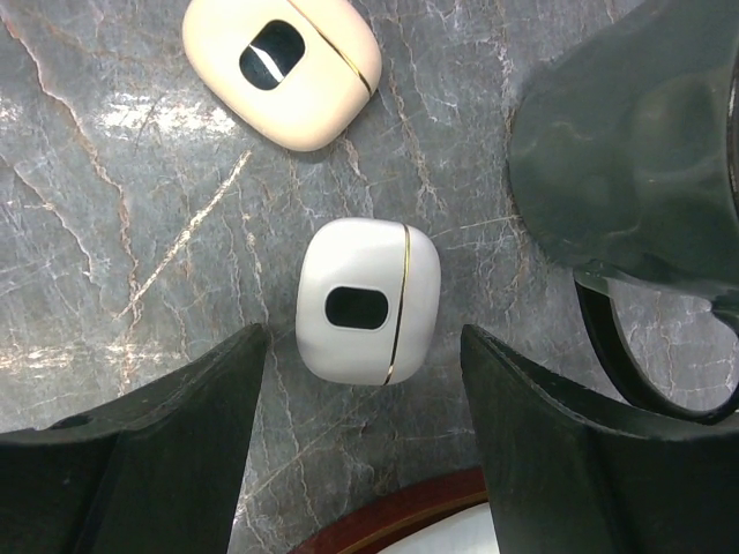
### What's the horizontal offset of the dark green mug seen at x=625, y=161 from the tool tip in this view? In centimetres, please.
right: 6.2 centimetres

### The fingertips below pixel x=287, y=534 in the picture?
no

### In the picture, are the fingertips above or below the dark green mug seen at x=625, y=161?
below

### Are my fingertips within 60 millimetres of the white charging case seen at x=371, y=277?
yes

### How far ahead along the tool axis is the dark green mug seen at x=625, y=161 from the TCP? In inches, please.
0.3 inches

